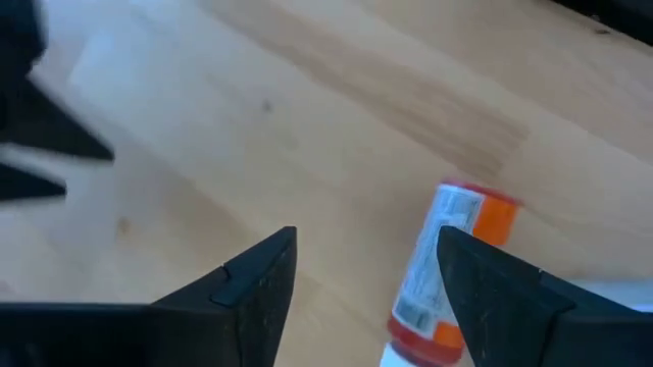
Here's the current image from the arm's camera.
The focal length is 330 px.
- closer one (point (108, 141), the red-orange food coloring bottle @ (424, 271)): the red-orange food coloring bottle @ (424, 271)
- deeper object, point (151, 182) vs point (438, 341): point (151, 182)
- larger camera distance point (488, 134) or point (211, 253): point (211, 253)
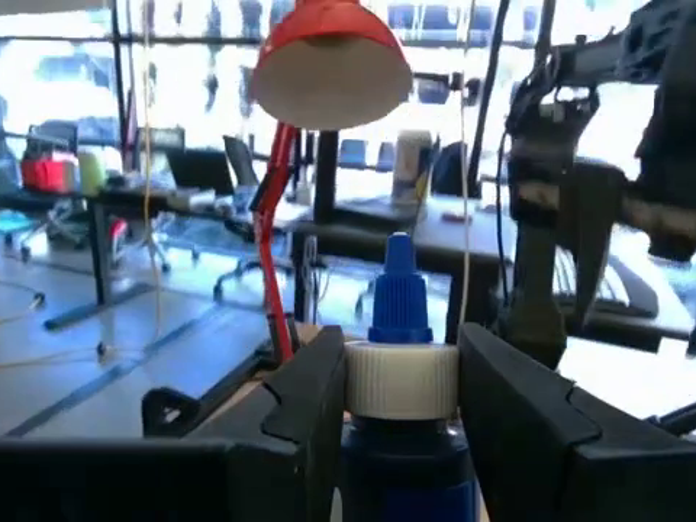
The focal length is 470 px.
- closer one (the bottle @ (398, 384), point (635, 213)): the bottle @ (398, 384)
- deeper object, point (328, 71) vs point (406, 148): point (406, 148)
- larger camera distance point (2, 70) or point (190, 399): point (2, 70)
